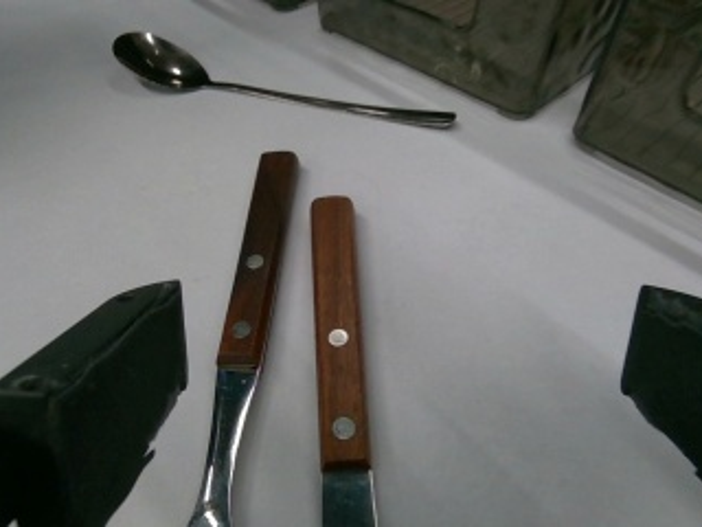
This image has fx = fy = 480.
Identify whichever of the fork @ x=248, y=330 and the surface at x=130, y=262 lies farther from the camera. The surface at x=130, y=262
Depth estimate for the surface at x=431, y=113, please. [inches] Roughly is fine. Around 9 inches
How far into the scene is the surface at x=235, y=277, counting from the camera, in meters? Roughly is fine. Around 0.16 meters
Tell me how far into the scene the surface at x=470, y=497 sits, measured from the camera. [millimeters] Around 119 millimeters
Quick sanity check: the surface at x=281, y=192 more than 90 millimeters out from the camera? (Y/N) Y
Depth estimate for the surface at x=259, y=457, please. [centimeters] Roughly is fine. Around 13 centimeters
